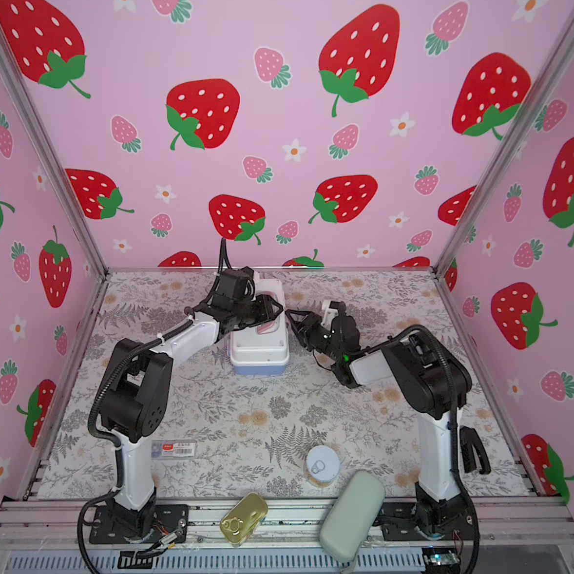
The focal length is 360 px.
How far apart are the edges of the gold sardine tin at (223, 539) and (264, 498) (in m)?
0.11
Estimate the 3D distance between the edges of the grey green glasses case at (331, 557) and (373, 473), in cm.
18.7
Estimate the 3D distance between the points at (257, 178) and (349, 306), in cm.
48.9
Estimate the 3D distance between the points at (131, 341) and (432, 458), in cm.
55.3
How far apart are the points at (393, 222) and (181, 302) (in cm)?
72.6
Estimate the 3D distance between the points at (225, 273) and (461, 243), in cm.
84.7
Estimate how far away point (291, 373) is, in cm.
98.9
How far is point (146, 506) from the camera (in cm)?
65.9
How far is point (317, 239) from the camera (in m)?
1.18
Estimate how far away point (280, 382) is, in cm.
97.2
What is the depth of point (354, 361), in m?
0.79
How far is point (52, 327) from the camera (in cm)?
100.2
